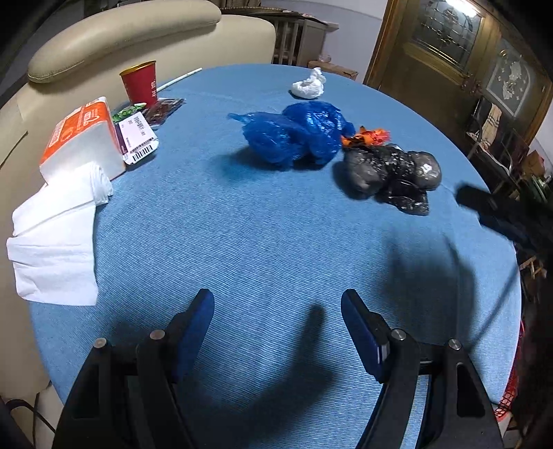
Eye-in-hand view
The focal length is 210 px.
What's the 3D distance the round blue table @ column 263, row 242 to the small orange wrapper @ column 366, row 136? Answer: Around 18.5cm, point to point.
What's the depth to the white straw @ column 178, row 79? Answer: Depth: 35.8cm.
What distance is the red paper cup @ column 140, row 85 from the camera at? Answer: I'd say 23.2cm.
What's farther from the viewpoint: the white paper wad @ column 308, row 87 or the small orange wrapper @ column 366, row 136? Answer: My answer is the white paper wad.
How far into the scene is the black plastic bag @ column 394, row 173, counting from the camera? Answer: 18.0cm.
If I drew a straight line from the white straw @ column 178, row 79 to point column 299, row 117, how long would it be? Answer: 40.8cm or so.
